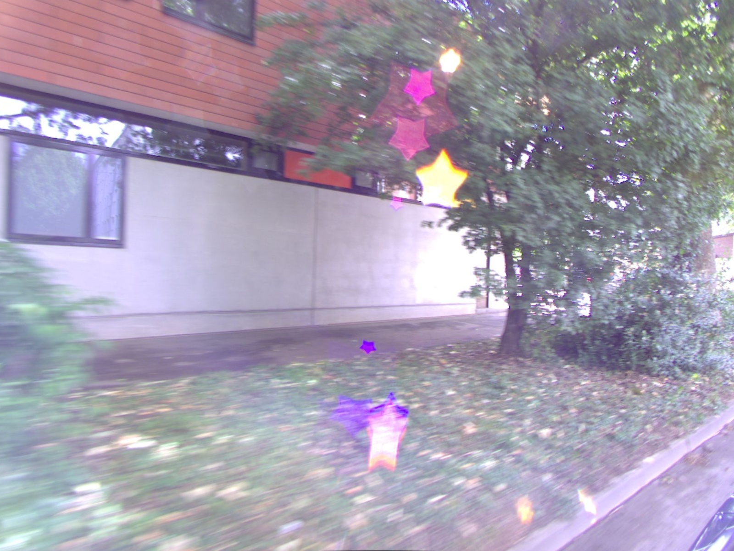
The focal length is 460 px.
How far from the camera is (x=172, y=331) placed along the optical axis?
8.45 metres

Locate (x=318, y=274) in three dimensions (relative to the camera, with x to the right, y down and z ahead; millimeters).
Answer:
(-1096, -15, 10363)

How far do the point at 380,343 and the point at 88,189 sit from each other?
5.54 m

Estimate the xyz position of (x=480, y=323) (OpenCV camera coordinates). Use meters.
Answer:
(2.89, 1.17, 11.54)

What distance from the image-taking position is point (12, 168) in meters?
6.99

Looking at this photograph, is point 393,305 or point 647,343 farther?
point 393,305

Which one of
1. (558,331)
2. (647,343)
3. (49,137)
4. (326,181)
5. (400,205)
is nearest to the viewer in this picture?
(647,343)

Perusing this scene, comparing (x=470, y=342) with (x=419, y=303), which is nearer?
(x=470, y=342)

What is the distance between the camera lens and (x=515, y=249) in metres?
5.47

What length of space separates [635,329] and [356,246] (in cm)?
636

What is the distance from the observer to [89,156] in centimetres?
761

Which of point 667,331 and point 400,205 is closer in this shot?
point 667,331

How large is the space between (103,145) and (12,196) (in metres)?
2.22

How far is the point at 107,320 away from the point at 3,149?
2.86 metres

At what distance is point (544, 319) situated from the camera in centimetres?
659

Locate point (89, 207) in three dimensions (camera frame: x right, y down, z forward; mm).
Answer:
(-4570, -1084, 7626)

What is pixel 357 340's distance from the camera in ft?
28.6

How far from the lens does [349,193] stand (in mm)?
10826

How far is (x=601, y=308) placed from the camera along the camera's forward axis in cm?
623

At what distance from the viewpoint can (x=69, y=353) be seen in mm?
6626

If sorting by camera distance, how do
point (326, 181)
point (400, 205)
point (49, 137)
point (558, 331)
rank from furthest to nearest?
point (400, 205), point (326, 181), point (49, 137), point (558, 331)

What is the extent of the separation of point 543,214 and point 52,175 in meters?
7.39

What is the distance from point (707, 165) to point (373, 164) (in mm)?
3599
